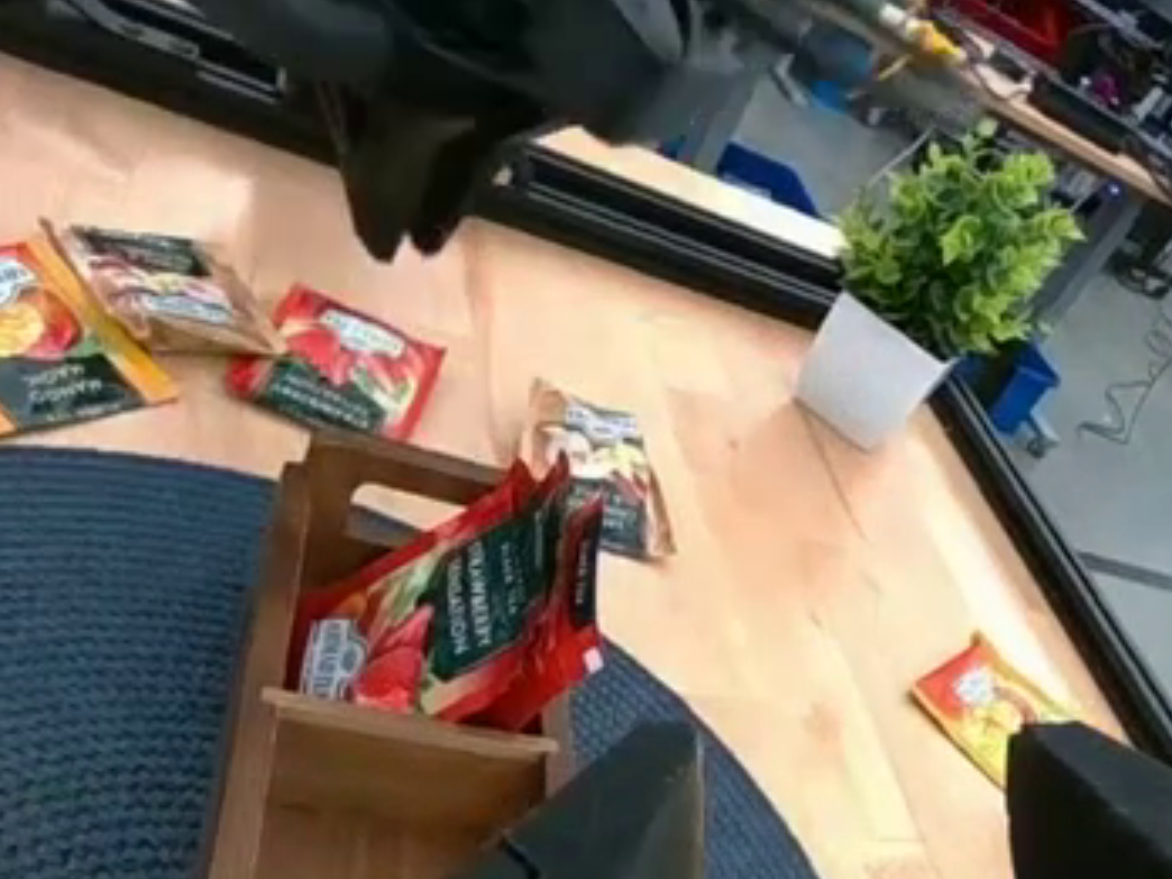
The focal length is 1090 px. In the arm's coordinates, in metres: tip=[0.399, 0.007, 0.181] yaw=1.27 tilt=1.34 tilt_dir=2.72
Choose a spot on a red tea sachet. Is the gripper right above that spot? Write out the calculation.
Red tea sachet: pixel (459, 604)
Going straight down, the gripper lands: below the picture
Offset right in the picture ≈ -0.034 m
Offset up in the picture ≈ 0.138 m
Picture right, in the arm's axes = (cos(yaw), sin(yaw)) = (cos(1.27), sin(1.27)) = (0.296, 0.955)
Picture up, in the arm's axes = (-sin(yaw), cos(yaw)) = (-0.955, 0.296)
Move = offset right × picture right + offset up × picture up = -0.034 × (0.296, 0.955) + 0.138 × (-0.955, 0.296) = (-0.142, 0.008) m
Target = tip + move = (0.399, 0.007) + (-0.142, 0.008) = (0.257, 0.015) m
Distance to move = √((-0.142)² + 0.008²) = 0.142 m
Lined up (within 0.02 m)? 0.142 ≥ 0.02, so no
